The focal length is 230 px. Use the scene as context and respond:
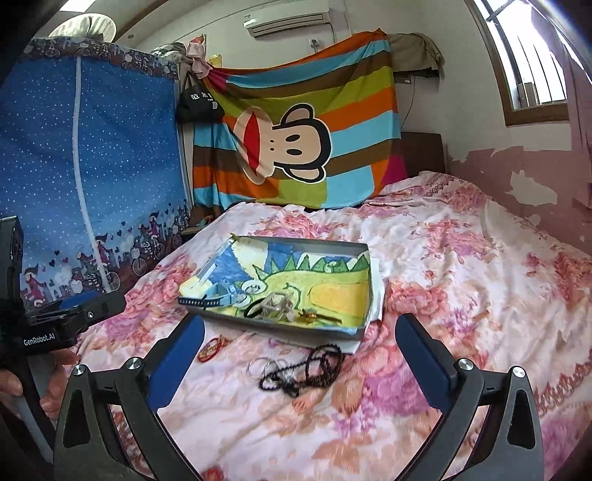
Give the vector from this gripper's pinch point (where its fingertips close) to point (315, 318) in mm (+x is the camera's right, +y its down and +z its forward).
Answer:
(29, 77, 239)

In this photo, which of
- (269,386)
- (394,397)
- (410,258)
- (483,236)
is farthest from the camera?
(483,236)

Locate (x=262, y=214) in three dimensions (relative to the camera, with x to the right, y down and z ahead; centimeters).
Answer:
(-13.0, -13.2, 84.6)

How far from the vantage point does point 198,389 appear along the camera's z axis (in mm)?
260

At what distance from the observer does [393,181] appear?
1.360 metres

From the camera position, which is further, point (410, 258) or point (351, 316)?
point (410, 258)

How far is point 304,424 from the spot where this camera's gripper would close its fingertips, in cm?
17.5

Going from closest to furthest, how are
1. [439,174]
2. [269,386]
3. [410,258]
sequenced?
[269,386], [410,258], [439,174]

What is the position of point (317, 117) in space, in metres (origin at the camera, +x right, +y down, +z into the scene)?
(0.150, -0.993, 1.497)

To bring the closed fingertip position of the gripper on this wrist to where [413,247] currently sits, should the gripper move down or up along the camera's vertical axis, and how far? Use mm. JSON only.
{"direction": "up", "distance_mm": 44}

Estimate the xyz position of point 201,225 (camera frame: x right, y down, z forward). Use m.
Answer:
(-0.622, -0.158, 1.381)

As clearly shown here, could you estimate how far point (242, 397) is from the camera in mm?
252

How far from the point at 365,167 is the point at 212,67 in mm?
1463

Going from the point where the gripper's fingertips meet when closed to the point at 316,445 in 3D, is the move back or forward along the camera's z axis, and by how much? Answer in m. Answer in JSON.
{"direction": "forward", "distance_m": 0.041}

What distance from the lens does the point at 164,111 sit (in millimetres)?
1036

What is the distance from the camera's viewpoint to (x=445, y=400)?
53 millimetres

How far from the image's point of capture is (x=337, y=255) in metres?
0.534

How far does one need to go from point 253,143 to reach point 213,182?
0.402 meters

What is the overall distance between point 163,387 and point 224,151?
162.0cm

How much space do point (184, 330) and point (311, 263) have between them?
0.438 metres

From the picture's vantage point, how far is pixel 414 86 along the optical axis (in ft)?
4.547

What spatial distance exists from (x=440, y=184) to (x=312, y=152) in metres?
0.889

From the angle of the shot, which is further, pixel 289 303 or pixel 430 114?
pixel 430 114

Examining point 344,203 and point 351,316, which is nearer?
point 351,316

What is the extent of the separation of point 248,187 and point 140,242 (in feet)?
2.445

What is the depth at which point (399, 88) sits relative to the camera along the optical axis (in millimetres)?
1418

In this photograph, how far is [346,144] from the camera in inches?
55.40
